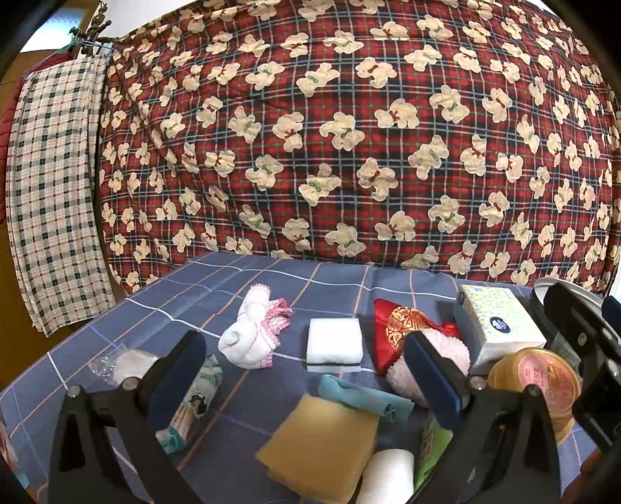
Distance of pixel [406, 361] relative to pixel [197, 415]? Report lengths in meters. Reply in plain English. About 0.148 metres.
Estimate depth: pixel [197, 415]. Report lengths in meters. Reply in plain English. Pixel [197, 415] sits about 0.137 metres away.
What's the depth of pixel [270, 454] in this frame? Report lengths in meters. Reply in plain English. Close to 0.102 metres.
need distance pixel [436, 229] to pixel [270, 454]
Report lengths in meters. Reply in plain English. Roughly 0.427 metres in a straight line.
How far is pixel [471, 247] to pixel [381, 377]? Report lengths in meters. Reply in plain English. About 0.344 metres, straight-line.
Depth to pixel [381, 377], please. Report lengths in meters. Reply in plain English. Its depth is about 0.205 metres.
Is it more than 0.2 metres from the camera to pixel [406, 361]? No.
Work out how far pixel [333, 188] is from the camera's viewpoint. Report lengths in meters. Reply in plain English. The camera is 0.408 metres from pixel [333, 188].
